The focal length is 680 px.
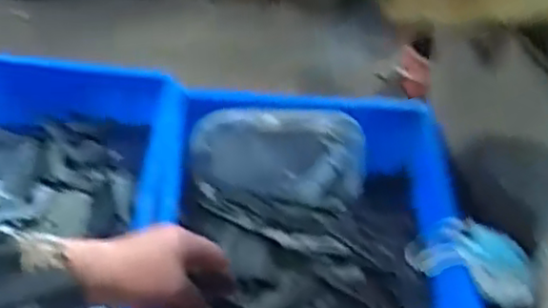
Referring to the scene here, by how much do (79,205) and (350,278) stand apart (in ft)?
0.959

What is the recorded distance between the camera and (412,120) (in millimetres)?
781

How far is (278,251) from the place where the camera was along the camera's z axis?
0.732 meters

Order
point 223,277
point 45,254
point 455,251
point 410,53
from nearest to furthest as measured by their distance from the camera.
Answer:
point 45,254 < point 223,277 < point 455,251 < point 410,53

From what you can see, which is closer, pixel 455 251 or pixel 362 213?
pixel 455 251

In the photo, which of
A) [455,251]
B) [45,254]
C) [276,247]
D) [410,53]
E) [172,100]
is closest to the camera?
[45,254]

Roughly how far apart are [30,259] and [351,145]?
441 mm

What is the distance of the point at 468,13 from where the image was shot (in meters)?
0.435

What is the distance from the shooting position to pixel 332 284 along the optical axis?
69.9 cm

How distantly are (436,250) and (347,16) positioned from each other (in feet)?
5.497

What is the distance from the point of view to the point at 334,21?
2.203 meters

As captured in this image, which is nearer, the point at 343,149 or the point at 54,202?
the point at 54,202

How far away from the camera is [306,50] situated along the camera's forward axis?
218.7 centimetres

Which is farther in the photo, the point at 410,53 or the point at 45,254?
the point at 410,53

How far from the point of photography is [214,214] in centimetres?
76.6

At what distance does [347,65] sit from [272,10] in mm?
333

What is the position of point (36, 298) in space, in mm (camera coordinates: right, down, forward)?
(-132, 81, 378)

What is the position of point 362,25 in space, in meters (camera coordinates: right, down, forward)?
(0.282, -0.408, 2.152)

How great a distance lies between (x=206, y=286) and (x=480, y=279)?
25.3 cm

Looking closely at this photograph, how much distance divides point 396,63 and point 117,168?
4.923 ft

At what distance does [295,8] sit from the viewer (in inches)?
93.63

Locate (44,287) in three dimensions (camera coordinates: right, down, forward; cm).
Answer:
(-13.1, 7.6, 38.8)

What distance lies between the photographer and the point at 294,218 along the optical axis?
0.745 m
